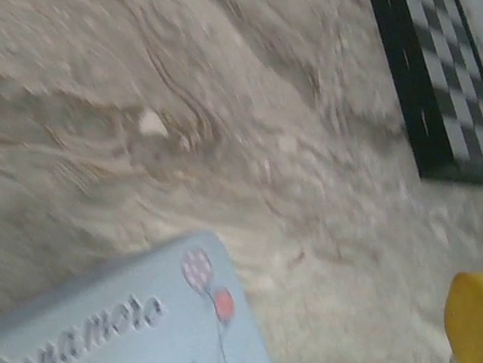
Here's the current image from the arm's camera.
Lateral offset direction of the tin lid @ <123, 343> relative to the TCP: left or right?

Looks like left.

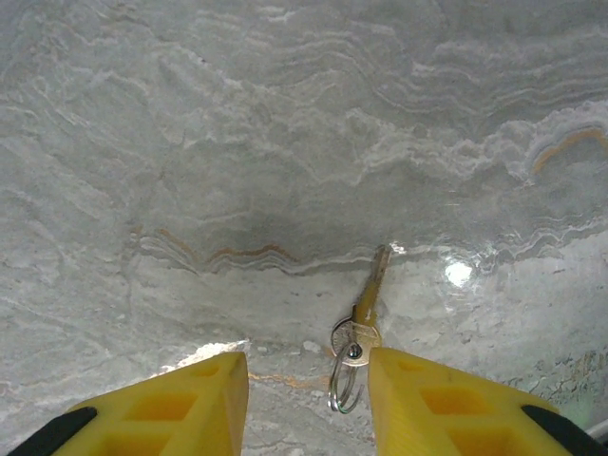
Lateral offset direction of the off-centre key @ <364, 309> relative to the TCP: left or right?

Looks like right.

